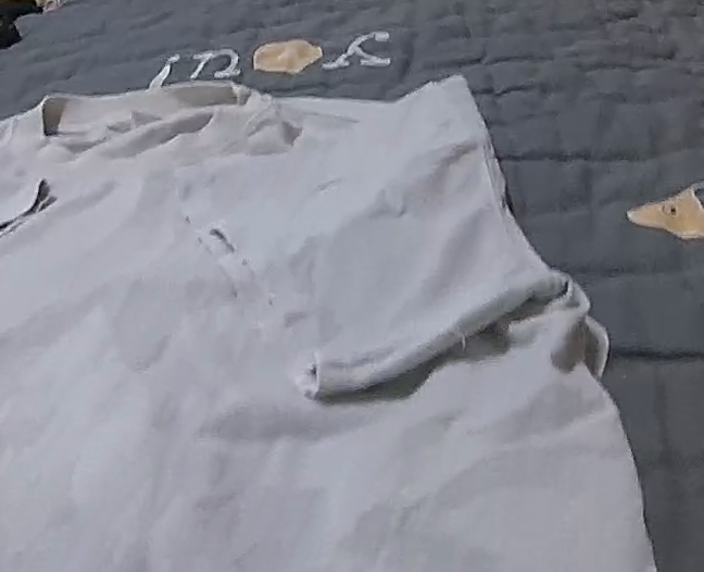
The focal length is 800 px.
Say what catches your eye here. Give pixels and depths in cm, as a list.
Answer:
- pale grey T-shirt (114, 431): 30.4 cm

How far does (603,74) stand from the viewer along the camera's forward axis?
58.3 cm

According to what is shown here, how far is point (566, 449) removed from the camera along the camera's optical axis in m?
0.274

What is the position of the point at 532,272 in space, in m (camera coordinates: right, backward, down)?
(0.079, -0.349, -0.007)

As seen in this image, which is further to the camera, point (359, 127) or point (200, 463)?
point (359, 127)

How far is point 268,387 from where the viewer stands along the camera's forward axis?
327mm

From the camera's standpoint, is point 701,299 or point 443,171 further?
point 443,171

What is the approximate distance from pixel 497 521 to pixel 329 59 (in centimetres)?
46.9

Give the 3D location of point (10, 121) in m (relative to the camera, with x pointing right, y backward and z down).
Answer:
(-0.252, -0.568, -0.132)

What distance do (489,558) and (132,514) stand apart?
127 mm

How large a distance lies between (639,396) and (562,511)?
85 millimetres

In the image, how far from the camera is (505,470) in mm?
271

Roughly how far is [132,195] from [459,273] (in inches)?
8.28

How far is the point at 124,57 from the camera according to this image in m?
0.707

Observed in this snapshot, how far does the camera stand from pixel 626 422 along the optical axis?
30.6 centimetres

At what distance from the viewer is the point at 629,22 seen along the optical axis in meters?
0.675

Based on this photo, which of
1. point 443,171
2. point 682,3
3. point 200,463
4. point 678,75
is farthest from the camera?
point 682,3

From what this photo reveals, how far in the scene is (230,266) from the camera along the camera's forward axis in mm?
393
